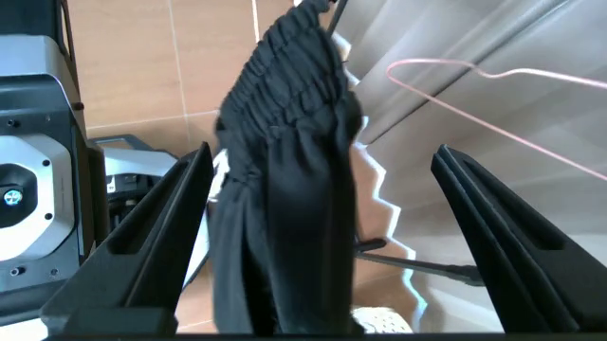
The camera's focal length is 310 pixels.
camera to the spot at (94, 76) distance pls It's 126.5 centimeters away.
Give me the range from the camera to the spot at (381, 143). About 131.1 centimeters from the camera.
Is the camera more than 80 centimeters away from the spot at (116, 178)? Yes
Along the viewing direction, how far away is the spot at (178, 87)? Its depth is about 131.9 centimeters.
